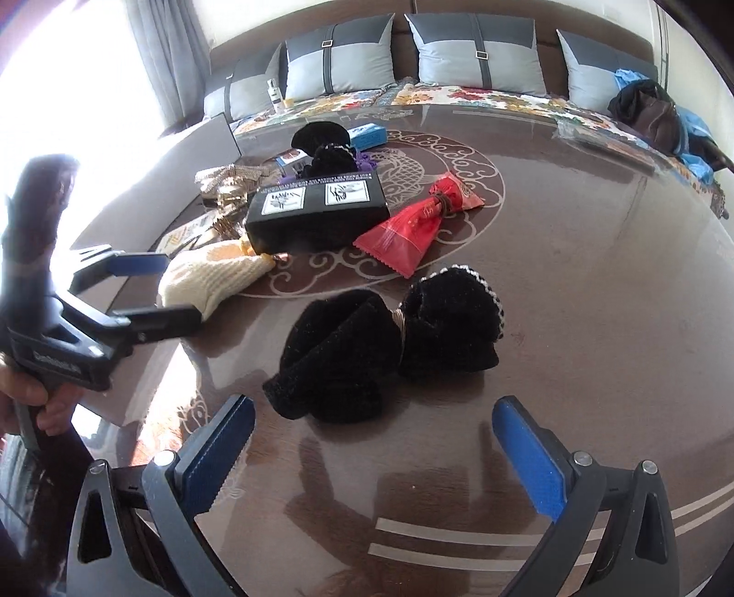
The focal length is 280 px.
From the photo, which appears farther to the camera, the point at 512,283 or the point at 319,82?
the point at 319,82

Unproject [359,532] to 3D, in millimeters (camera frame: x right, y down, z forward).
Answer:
(-5, 100, 102)

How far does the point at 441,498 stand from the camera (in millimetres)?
106

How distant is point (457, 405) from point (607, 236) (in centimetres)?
20.7

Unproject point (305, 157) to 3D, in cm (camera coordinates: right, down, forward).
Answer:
(-7.9, -19.0, 29.6)

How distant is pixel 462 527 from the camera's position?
0.313ft

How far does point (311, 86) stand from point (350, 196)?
128.5 cm

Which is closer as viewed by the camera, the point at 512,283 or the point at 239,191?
the point at 512,283

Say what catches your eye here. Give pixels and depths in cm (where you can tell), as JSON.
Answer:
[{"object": "dark glass table", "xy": [597, 299]}, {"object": "red packet", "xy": [413, 225], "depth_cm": 17.7}, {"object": "black velvet pouch", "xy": [390, 340], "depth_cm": 12.1}]

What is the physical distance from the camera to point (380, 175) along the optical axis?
27.4 cm

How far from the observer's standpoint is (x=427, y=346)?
12.8 centimetres

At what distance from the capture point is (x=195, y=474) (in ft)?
0.197

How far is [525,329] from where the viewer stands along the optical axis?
0.482ft

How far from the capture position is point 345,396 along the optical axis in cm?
12.4

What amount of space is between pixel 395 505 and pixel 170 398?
16.5cm

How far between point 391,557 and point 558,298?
0.175 metres

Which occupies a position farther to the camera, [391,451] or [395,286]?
[395,286]

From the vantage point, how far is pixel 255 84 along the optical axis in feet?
3.398
